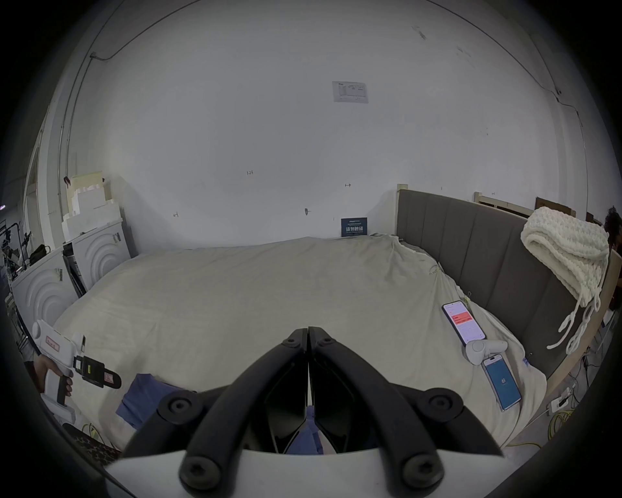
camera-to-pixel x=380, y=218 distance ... 1183mm.
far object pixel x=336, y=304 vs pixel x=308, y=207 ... Pixel x=308, y=207.
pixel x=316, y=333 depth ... 94mm.
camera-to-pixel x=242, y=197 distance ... 1108mm.
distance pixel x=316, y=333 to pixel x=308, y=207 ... 1098mm.
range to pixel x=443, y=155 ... 1011mm.
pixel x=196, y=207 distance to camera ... 1111mm.
